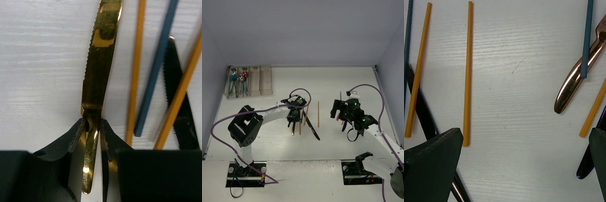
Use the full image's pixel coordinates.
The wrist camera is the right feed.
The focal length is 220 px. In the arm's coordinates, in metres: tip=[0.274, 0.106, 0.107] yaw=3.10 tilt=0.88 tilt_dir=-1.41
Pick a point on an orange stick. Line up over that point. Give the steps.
Orange stick: pixel (468, 71)
Spot straight below the gripper: (547, 120)
Offset right in the image ≈ -0.102 m
Offset up in the image ≈ 0.061 m
Image right, in the arm's axes = (cos(yaw), sin(yaw)) = (cos(3.10), sin(3.10)) = (-0.999, 0.042)
Image up, in the arm's axes = (-sin(yaw), cos(yaw)) = (-0.042, -0.999)
Move = offset right × image right + offset up × image up = -0.102 × (-0.999, 0.042) + 0.061 × (-0.042, -0.999) = (0.099, -0.065) m
New position = tip + move = (0.274, 0.106) + (0.099, -0.065) = (0.373, 0.041) m
Length of the move = √(0.099² + (-0.065)²) = 0.118 m
Lined up before the move (within 0.02 m)? 0.118 ≥ 0.02, so no
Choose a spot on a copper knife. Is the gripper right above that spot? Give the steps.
Copper knife: pixel (602, 33)
Spot straight below the gripper: (547, 120)
Offset right in the image ≈ 0.062 m
Offset up in the image ≈ 0.096 m
Image right, in the arm's axes = (cos(yaw), sin(yaw)) = (cos(3.10), sin(3.10)) = (-0.999, 0.042)
Image up, in the arm's axes = (-sin(yaw), cos(yaw)) = (-0.042, -0.999)
Move = offset right × image right + offset up × image up = 0.062 × (-0.999, 0.042) + 0.096 × (-0.042, -0.999) = (-0.066, -0.093) m
New position = tip + move = (0.274, 0.106) + (-0.066, -0.093) = (0.208, 0.013) m
Length of the move = √((-0.066)² + (-0.093)²) = 0.114 m
Lined up (within 0.02 m)? 0.114 ≥ 0.02, so no
